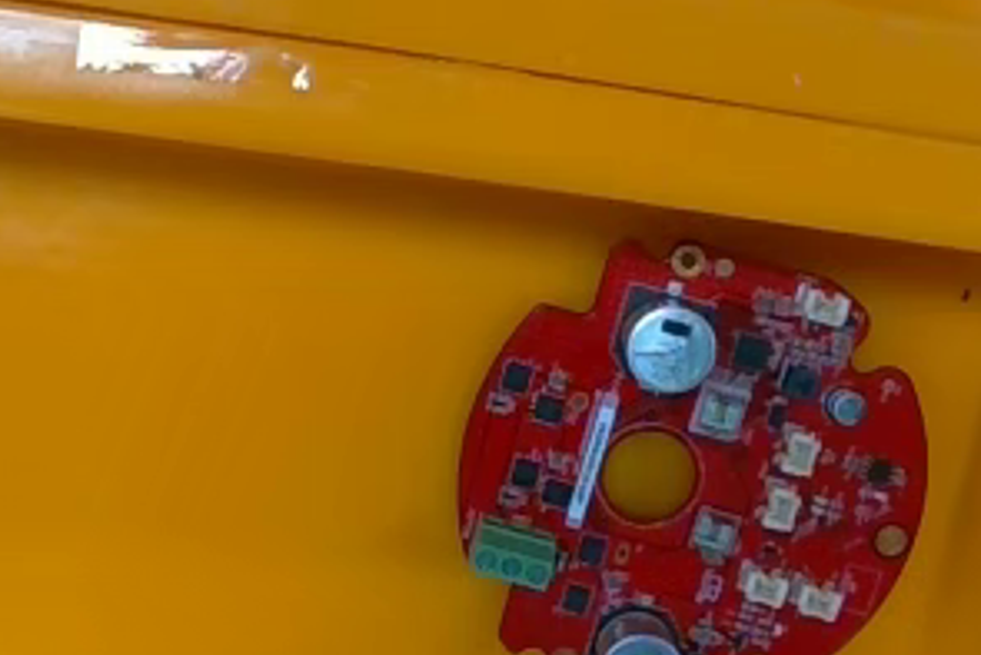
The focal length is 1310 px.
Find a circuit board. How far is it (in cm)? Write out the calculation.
Location: (806, 493)
Edge pixels: (471, 424), (910, 546)
Size in the image = √((910 - 471)² + (546 - 424)²) = 456 px
True size ≈ 9.2 cm
Distance = focal length × true size / size in the image = 1310 × 9.2 / 456 = 26.4 cm
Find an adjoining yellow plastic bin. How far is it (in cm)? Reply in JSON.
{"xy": [114, 78], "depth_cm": 17.6}
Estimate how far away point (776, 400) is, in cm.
25.5
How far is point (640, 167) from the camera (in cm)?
18.5
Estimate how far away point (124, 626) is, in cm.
26.8
